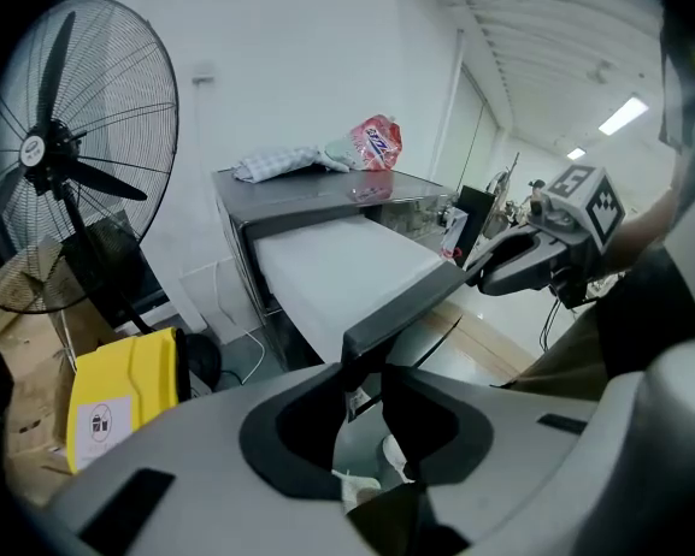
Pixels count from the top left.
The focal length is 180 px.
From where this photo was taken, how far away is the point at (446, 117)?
131.0 cm
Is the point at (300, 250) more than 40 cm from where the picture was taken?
no
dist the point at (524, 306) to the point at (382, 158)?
253.4 cm
